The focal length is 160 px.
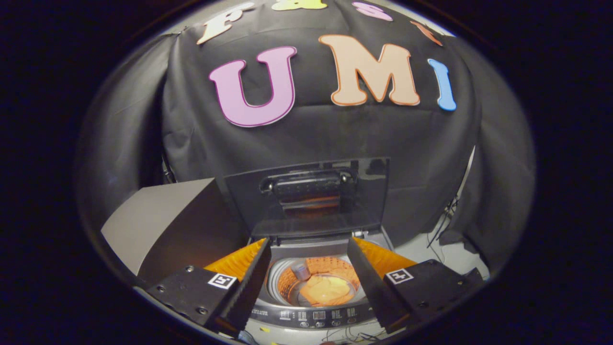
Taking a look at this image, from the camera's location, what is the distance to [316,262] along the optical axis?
0.315 metres

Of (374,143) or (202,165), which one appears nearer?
(374,143)

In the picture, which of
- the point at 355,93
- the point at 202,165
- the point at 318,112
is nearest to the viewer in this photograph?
the point at 355,93

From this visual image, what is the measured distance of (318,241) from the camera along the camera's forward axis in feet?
1.224

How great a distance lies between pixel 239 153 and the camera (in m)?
0.528

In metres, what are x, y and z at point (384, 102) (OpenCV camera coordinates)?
(0.234, -0.275, 0.399)

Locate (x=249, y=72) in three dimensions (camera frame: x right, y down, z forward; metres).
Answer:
(-0.189, -0.380, 0.348)

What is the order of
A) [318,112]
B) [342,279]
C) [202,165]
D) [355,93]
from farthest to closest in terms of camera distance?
1. [202,165]
2. [318,112]
3. [355,93]
4. [342,279]

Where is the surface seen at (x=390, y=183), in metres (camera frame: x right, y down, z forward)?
(0.324, 0.022, 0.574)

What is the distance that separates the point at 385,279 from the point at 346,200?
28.0 centimetres

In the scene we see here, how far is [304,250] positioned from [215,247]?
212 millimetres

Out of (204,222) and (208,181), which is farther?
(208,181)

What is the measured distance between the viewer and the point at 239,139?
49.6 cm

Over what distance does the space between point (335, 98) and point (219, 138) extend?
429 millimetres

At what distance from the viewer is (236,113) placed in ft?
1.432

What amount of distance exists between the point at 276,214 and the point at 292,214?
0.040 metres

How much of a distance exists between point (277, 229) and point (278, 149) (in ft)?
0.958

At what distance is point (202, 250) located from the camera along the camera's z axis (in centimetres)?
20.7

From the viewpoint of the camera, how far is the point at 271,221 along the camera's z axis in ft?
1.239

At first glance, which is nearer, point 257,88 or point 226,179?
point 226,179

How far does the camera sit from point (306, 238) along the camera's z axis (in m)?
0.388

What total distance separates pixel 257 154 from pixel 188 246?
16.46 inches

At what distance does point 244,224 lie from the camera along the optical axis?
38.8 centimetres
